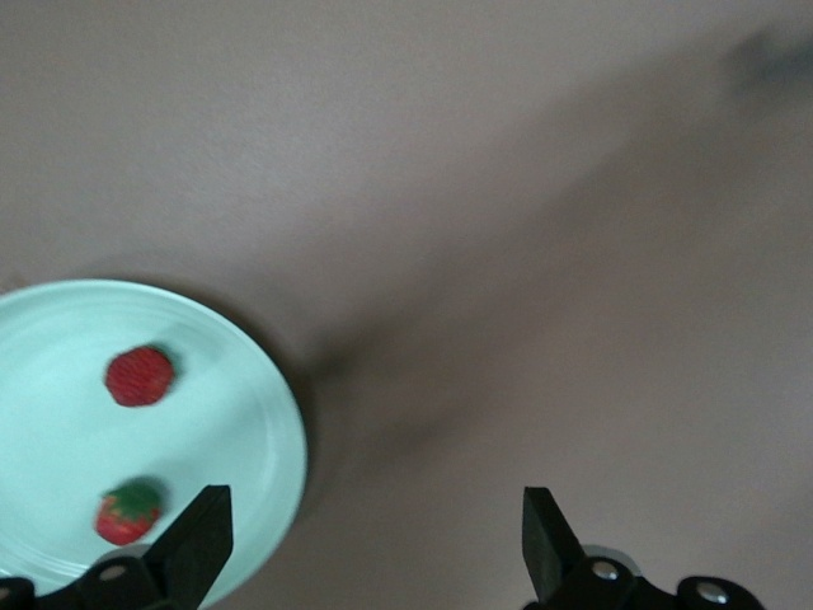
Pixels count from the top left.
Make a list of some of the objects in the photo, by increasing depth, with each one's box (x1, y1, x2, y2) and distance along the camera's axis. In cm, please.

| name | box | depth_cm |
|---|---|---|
| red strawberry | [104, 346, 174, 407] | 24.9 |
| red strawberry | [95, 482, 161, 546] | 25.9 |
| turquoise plate | [0, 280, 306, 605] | 28.5 |

